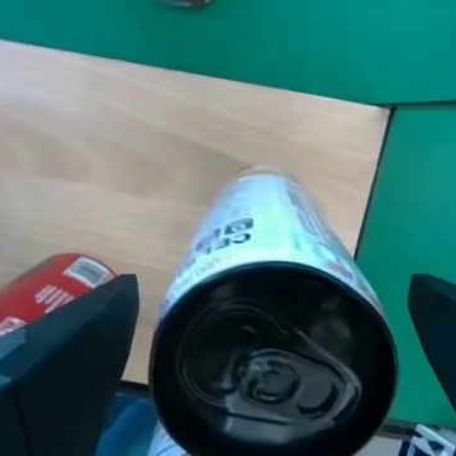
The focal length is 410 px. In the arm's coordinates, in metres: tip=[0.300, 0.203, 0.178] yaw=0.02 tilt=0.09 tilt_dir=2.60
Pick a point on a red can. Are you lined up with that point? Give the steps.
Red can: pixel (33, 304)
Where the gripper would land: (281, 193)
Gap right in the picture ≈ -0.106 m
Gap up in the picture ≈ -0.034 m
Picture right, in the arm's axes = (cos(yaw), sin(yaw)) = (cos(0.02), sin(0.02)) = (1.000, 0.020)
Picture up, in the arm's axes = (-sin(yaw), cos(yaw)) = (-0.020, 1.000)
Move = gap right * picture right + gap up * picture up = -0.106 * (1.000, 0.020) + (-0.034) * (-0.020, 1.000) = (-0.105, -0.036) m
Goal = tip + move = (0.300, 0.203) + (-0.105, -0.036) = (0.195, 0.167) m
Length of the move = sqrt((-0.105)^2 + (-0.036)^2) = 0.111 m
Lined up (within 0.02 m)? 0.111 >= 0.02, so no
